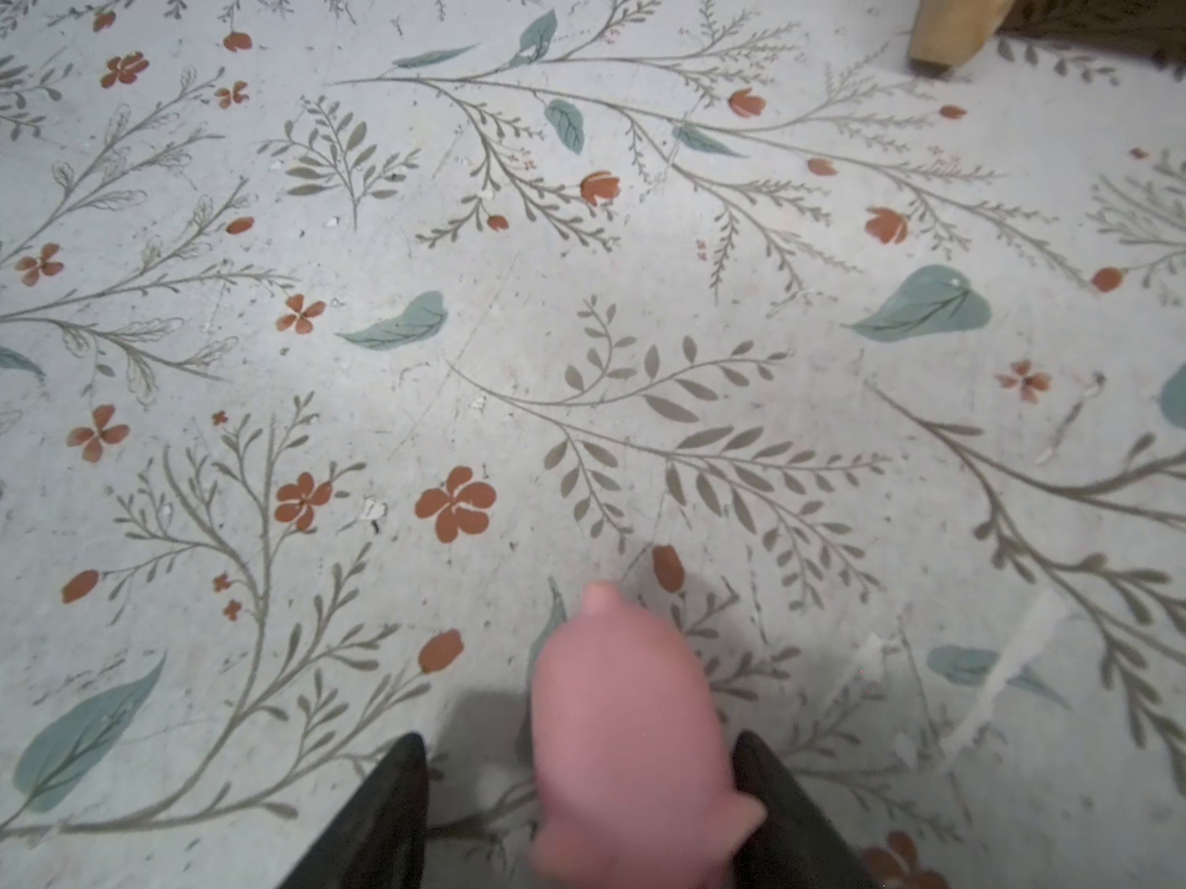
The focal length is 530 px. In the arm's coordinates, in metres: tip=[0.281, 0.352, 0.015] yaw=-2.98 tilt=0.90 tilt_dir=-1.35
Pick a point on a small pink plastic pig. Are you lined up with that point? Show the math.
Small pink plastic pig: at (650, 820)
Where the gripper would land if it went straight down: (572, 760)
Offset right in the image ≈ 0.012 m
Offset up in the image ≈ -0.005 m
Image right, in the arm's axes = (cos(yaw), sin(yaw)) = (cos(-2.98), sin(-2.98)) = (-0.987, -0.161)
Image up, in the arm's axes = (-sin(yaw), cos(yaw)) = (0.161, -0.987)
Move = offset right * image right + offset up * image up = 0.012 * (-0.987, -0.161) + (-0.005) * (0.161, -0.987) = (-0.013, 0.003) m
Goal = tip + move = (0.281, 0.352) + (-0.013, 0.003) = (0.268, 0.355) m
Length of the move = sqrt((-0.013)^2 + 0.003^2) = 0.013 m
Lined up (within 0.02 m)? 0.013 < 0.02, so yes
